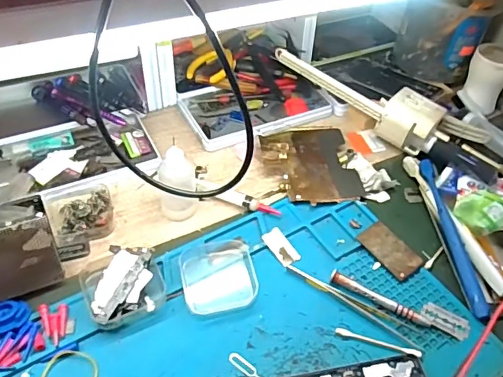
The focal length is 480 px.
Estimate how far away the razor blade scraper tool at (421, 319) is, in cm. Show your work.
Edge pixels: (330, 280), (469, 330)
Actual size parallel to the image plane ≈ 13.1 cm
Size in the image = sqrt((469 - 330)^2 + (330 - 280)^2) = 148 px
Distance = focal length * actual size / size in the image = 480 * 13.1 / 148 = 42.5 cm
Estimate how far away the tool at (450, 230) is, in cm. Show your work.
Edge pixels: (421, 161), (485, 320)
Actual size parallel to the image plane ≈ 17.3 cm
Size in the image = sqrt((485 - 421)^2 + (320 - 161)^2) = 171 px
Distance = focal length * actual size / size in the image = 480 * 17.3 / 171 = 48.6 cm
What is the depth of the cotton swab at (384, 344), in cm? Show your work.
Edge pixels: (334, 330), (422, 355)
Actual size parallel to the image plane ≈ 7.6 cm
Size in the image = sqrt((422 - 334)^2 + (355 - 330)^2) = 91 px
Distance = focal length * actual size / size in the image = 480 * 7.6 / 91 = 40.1 cm
